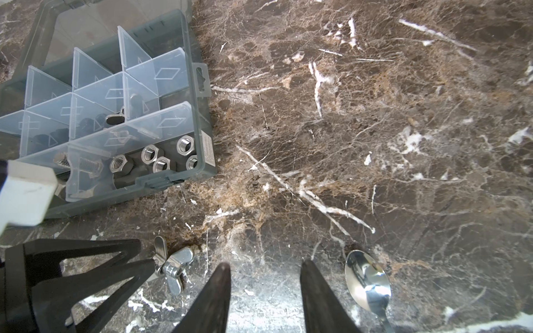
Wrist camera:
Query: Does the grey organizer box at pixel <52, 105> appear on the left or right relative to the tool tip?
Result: From what I can see, left.
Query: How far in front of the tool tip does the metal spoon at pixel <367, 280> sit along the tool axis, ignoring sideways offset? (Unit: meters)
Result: 0.041 meters in the pointing direction.
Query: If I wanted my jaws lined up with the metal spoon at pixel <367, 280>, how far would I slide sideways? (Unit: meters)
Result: Should be 0.090 meters to the right.
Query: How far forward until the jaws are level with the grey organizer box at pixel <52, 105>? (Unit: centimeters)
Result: Around 18.2 centimeters to go.
